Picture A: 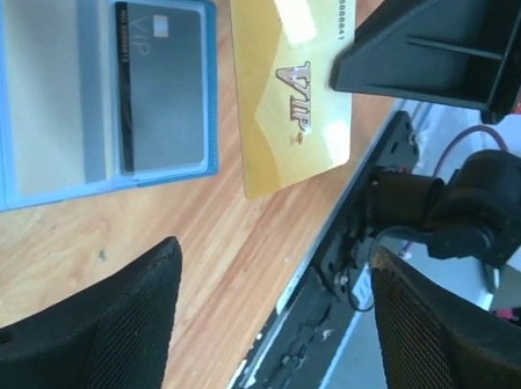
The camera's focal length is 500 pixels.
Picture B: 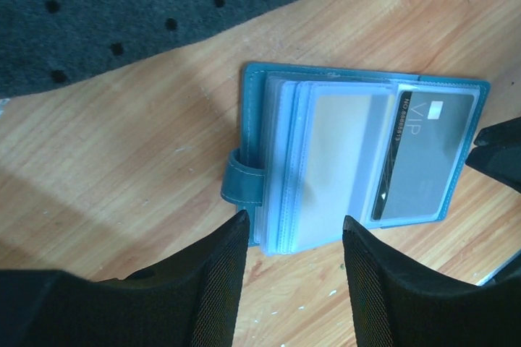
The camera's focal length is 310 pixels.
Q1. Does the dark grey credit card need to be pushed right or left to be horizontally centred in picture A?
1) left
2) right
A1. 2)

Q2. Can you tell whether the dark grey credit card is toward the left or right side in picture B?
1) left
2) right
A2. 2)

